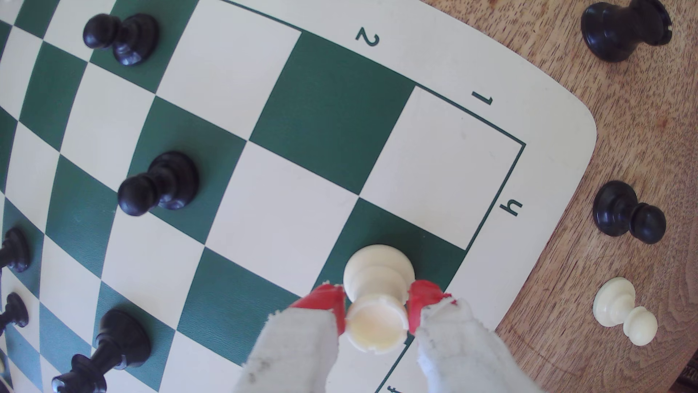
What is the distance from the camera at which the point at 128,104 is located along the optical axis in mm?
127

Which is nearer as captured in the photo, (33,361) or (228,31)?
(228,31)

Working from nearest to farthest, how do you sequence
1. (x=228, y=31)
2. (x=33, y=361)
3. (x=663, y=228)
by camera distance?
1. (x=663, y=228)
2. (x=228, y=31)
3. (x=33, y=361)

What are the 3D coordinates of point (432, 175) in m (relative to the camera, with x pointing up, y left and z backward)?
(0.009, -0.019, -0.129)

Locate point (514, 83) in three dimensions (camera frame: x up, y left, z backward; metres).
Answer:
(0.036, -0.044, -0.123)

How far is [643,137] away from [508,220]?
0.196 feet

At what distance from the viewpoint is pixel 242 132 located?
0.128 m

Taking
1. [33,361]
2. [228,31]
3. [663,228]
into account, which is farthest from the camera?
[33,361]

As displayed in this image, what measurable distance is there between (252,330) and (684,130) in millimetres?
173

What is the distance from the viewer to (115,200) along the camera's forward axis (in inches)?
5.27

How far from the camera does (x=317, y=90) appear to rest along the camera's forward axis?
0.411 ft

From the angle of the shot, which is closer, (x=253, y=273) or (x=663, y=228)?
(x=663, y=228)

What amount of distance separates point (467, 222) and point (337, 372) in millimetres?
66

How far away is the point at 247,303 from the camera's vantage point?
0.139 m

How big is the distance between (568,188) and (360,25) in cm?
8.1

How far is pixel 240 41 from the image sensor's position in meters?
0.123

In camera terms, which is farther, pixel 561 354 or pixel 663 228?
pixel 561 354

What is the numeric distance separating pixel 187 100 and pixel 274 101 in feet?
0.095

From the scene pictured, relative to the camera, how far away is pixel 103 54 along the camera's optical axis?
4.85 inches

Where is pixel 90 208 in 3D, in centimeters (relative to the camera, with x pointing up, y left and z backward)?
(-0.1, 10.1, -13.5)

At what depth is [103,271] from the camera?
0.140 metres

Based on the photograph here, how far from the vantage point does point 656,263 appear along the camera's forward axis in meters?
0.134

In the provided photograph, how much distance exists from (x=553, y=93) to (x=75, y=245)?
17.8 cm
